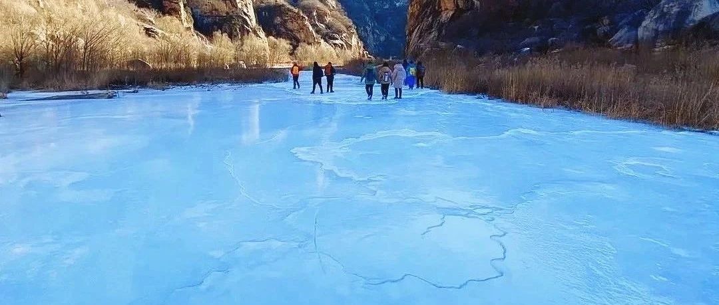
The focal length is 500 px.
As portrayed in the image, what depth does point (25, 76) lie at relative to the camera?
58.1ft

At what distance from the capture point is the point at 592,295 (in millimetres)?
2162

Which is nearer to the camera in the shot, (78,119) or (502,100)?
(78,119)

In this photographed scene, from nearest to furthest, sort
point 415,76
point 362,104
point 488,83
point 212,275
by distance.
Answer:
1. point 212,275
2. point 362,104
3. point 488,83
4. point 415,76

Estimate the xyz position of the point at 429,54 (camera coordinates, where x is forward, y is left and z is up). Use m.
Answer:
(30.19, -4.22, 5.97)

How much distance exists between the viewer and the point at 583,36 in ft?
78.7

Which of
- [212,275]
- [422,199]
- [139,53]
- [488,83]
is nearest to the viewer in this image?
[212,275]

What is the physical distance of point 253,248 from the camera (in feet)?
8.75

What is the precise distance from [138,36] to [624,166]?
1384 inches

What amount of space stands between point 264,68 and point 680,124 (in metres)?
26.4

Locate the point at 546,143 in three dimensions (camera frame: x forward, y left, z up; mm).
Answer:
(6168, -2322, 115)

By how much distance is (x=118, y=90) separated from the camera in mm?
16797

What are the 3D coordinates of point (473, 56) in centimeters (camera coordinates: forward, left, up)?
(2622, -598, 508)

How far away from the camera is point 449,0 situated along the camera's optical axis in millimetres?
37406

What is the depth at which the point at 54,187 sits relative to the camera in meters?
3.87

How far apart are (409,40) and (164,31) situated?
22117 millimetres

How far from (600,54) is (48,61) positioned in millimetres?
20750

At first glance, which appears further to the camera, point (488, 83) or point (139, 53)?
point (139, 53)

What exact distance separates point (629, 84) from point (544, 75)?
1992 millimetres

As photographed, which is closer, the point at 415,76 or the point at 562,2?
the point at 415,76

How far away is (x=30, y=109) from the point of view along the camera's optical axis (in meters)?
10.2

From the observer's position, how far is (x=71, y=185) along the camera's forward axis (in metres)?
3.96

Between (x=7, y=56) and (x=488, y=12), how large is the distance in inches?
1085
